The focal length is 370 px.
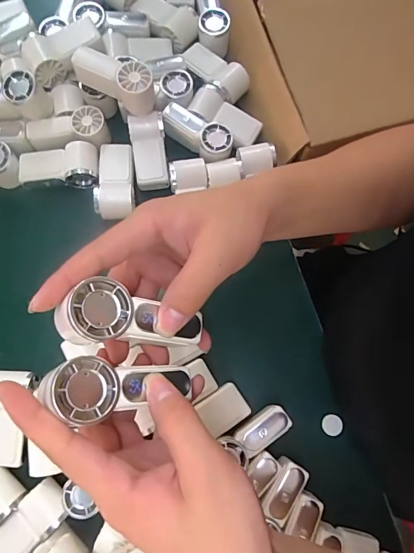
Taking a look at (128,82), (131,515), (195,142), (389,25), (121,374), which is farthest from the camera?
(389,25)

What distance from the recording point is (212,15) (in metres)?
0.464

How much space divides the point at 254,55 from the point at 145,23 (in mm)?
142

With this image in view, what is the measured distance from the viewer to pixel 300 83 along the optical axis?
584 mm

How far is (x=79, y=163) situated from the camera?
431 mm

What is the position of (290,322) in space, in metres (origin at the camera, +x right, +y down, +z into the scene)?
(0.099, 0.056, 0.448)

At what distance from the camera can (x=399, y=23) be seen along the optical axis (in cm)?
50.7

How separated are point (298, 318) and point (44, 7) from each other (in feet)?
1.903

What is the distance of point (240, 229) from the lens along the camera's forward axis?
0.828ft

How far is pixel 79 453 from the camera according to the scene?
7.95 inches

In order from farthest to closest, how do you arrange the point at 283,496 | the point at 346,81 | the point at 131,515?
the point at 346,81 → the point at 283,496 → the point at 131,515

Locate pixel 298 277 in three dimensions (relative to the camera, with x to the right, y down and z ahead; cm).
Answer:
(10.7, 0.3, 44.1)

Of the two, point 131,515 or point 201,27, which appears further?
point 201,27

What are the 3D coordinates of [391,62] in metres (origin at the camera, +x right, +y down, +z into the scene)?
(0.273, -0.314, 0.571)

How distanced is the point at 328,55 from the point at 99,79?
1.074 ft

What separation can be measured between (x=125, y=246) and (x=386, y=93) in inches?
22.75

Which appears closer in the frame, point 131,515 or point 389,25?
point 131,515

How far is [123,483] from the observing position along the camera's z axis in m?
0.201

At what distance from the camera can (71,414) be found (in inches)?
8.13

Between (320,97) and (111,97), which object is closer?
(111,97)

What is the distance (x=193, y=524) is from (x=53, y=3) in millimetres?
686

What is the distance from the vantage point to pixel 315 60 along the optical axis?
545 millimetres

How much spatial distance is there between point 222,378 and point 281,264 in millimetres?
152
